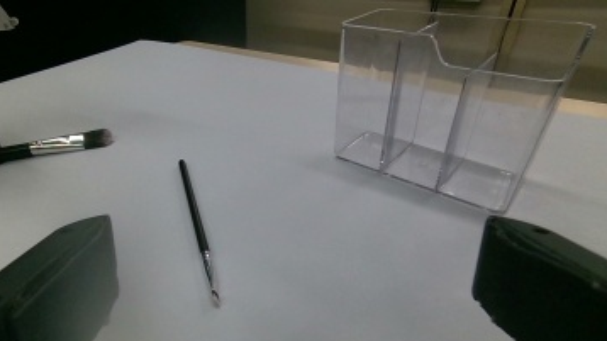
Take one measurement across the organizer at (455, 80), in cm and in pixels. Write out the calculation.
Physical size: about 12.6 cm
Edges: (337, 103), (550, 118)
Size in the image = sqrt((550 - 337)^2 + (118 - 103)^2) = 214 px
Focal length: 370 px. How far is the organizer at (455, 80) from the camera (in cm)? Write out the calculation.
Distance = focal length * physical size / size in the image = 370 * 12.6 / 214 = 21.8 cm
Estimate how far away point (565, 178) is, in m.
0.257
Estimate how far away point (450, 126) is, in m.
0.221
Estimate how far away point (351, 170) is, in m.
0.281
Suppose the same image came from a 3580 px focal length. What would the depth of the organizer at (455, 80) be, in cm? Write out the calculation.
Distance = focal length * physical size / size in the image = 3580 * 12.6 / 214 = 210.8 cm
